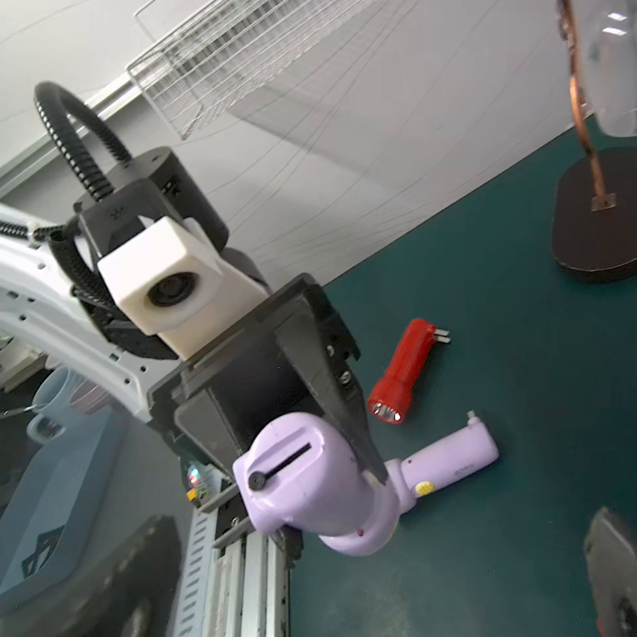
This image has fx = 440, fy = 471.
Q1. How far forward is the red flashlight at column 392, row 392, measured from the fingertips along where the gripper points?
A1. 33.3 centimeters ahead.

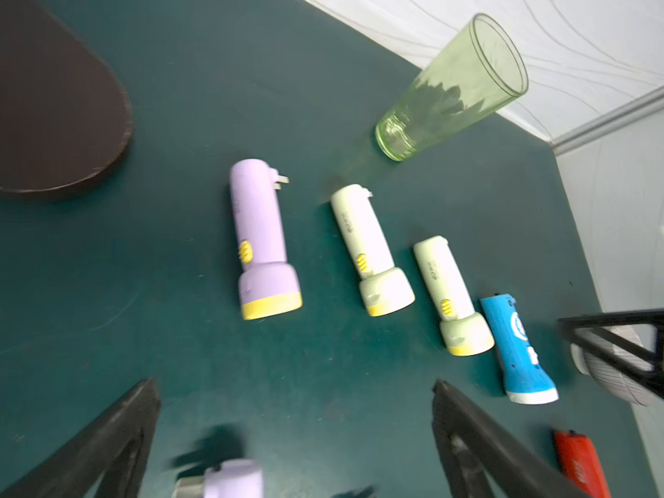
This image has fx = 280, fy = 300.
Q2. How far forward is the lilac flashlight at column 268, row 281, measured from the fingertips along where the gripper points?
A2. 10.6 centimeters ahead.

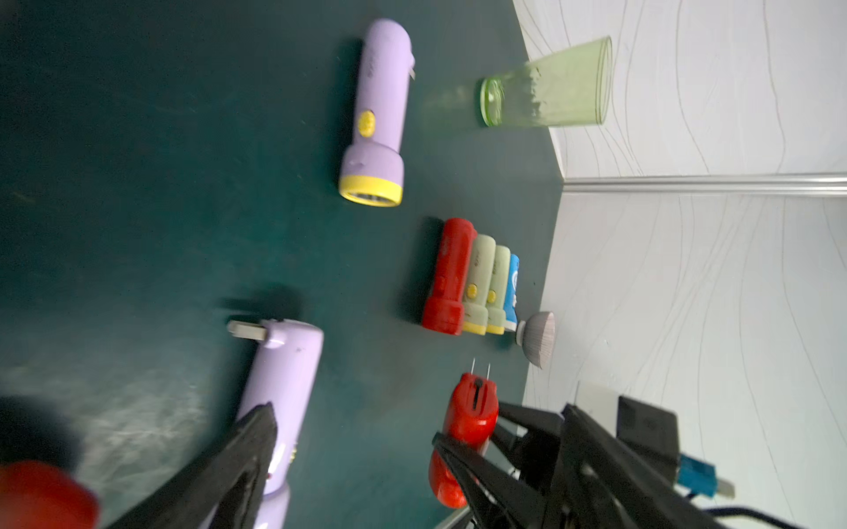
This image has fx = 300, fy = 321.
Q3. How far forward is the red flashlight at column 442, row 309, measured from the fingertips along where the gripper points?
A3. 19.1 centimeters ahead.

